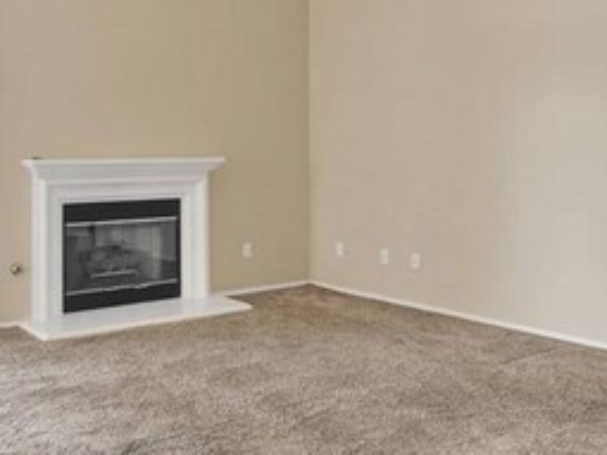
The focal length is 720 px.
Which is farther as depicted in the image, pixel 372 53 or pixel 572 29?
pixel 372 53

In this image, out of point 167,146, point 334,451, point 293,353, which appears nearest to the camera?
point 334,451

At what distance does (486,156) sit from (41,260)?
3.27 meters

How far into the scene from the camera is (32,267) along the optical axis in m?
5.08

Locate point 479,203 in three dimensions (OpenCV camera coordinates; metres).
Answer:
(1.24, -0.20, 5.41)

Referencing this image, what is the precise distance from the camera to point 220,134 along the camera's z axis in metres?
6.05

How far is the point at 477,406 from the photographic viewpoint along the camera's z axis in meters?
3.77

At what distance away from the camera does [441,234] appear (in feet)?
18.6

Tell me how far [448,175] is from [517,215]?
2.06 feet

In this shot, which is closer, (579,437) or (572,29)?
(579,437)

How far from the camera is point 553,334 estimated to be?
5080 millimetres

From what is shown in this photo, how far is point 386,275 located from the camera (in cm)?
612

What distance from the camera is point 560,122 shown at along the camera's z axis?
16.1ft

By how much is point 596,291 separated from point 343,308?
5.93 feet

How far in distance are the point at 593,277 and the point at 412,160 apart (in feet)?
5.23

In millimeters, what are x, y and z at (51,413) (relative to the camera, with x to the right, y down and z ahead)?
(-1211, 871, 3488)

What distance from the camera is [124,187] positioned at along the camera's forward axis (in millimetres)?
5515

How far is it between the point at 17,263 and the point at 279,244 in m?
2.38

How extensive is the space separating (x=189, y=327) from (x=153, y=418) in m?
1.66

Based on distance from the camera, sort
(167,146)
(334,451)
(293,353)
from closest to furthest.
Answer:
1. (334,451)
2. (293,353)
3. (167,146)

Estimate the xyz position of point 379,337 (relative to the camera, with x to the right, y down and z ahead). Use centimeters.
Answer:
(48, 69, 500)

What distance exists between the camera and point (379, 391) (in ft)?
12.9
